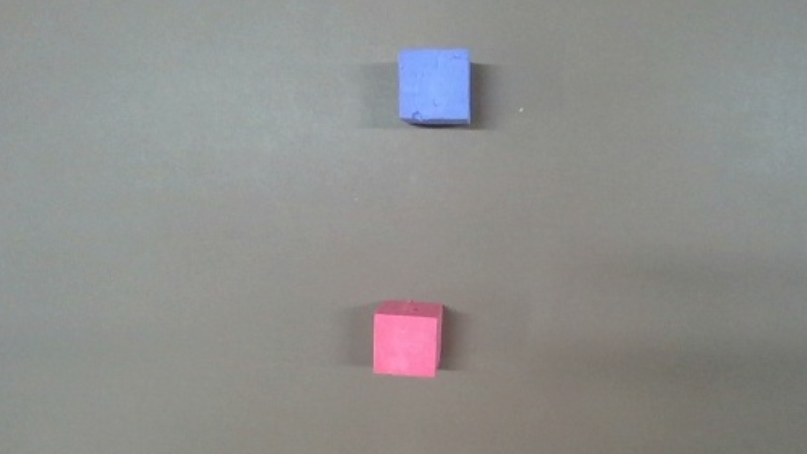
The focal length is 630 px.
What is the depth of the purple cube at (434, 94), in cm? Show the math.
Physical size ≈ 6.4 cm
Edges: (434, 49), (434, 124)
Apparent size = 124 − 49 = 75 px
Distance from the camera = focal length × physical size / apparent size = 630 × 6.4 / 75 = 53.8 cm
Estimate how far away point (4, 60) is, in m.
0.61
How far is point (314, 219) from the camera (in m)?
0.63
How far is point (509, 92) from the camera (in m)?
0.60
